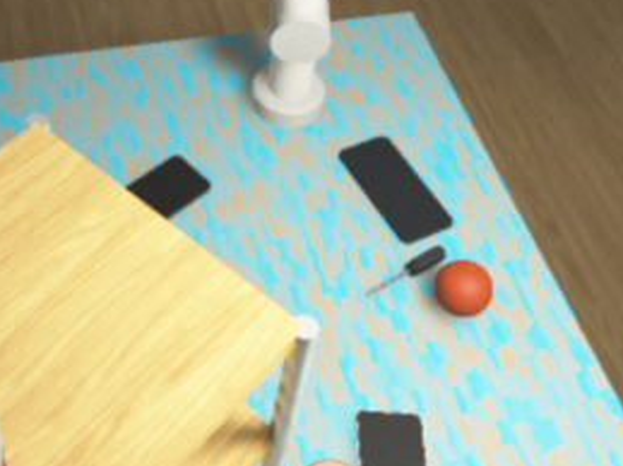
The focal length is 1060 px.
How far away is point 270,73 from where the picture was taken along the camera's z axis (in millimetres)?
1385

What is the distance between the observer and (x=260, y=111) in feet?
4.613

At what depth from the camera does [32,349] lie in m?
0.654

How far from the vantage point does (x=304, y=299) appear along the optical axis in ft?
4.149

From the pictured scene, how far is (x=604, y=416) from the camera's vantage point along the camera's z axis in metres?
1.233

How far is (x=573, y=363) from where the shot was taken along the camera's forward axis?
4.153 feet

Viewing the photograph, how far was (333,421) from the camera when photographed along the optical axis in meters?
1.180

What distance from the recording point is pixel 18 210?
713 mm
